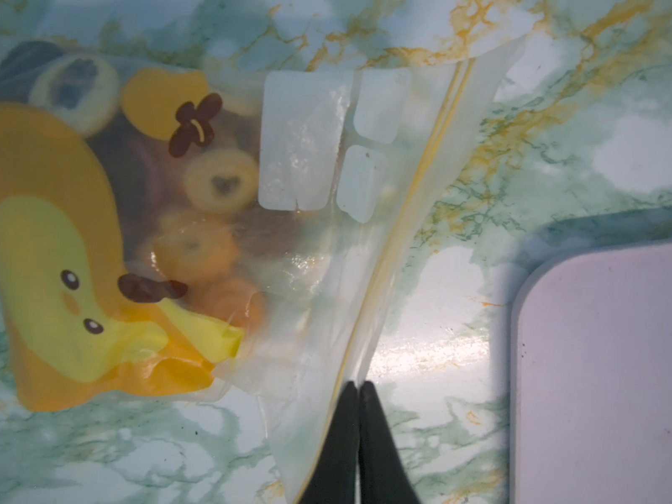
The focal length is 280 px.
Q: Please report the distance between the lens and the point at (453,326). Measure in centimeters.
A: Looks like 16.2 centimeters.
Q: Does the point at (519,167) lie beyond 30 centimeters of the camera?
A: No.
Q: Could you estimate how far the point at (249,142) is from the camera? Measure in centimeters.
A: Approximately 11.4 centimeters.
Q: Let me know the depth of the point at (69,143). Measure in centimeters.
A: The camera is 9.8 centimeters from the point at (69,143).
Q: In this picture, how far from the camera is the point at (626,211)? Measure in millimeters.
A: Depth: 141 millimeters.
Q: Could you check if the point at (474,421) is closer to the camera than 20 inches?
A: Yes.
